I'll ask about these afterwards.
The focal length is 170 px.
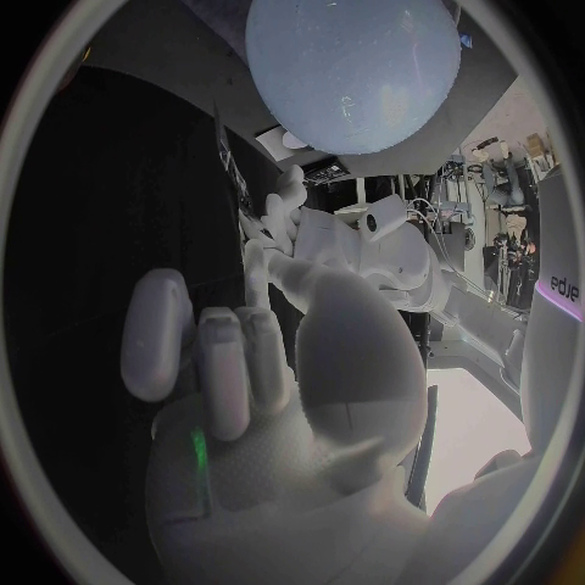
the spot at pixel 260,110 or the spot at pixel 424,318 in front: the spot at pixel 260,110
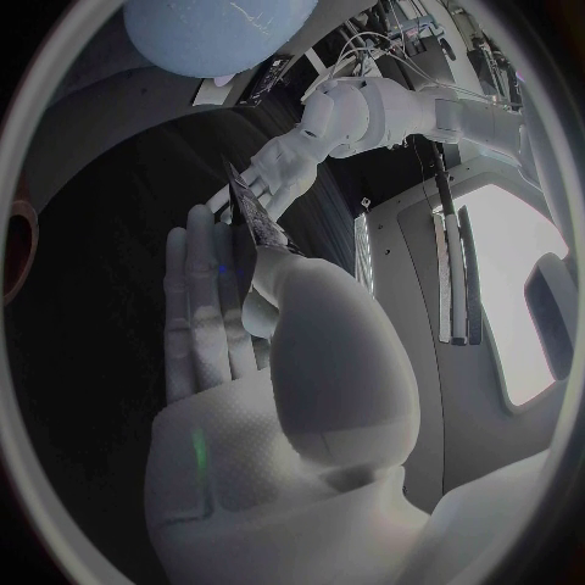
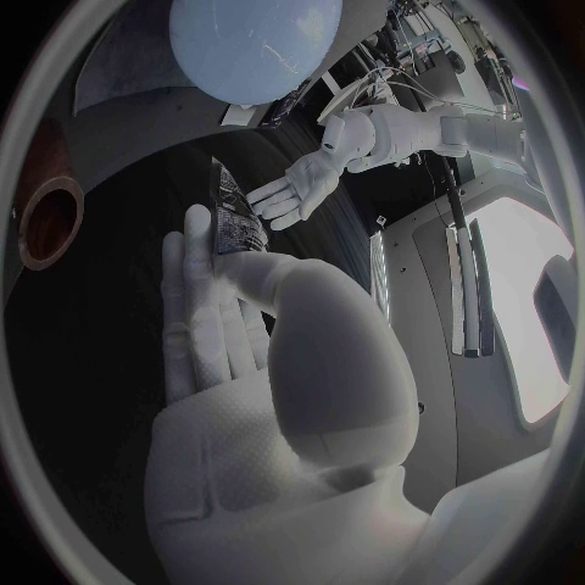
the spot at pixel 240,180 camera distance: 75.9 centimetres
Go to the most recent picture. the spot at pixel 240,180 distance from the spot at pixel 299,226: 44.9 centimetres
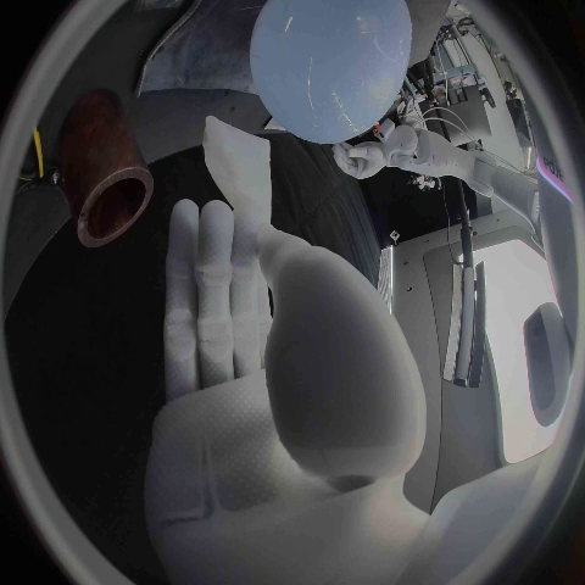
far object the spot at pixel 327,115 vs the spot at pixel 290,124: the spot at pixel 290,124
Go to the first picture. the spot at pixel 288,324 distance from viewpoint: 129.6 centimetres
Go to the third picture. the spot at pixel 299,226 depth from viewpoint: 105.2 centimetres
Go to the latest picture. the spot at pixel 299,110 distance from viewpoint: 12.1 centimetres
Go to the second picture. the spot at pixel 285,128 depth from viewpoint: 129.5 centimetres
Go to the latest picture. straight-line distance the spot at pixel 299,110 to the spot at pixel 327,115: 2.7 centimetres
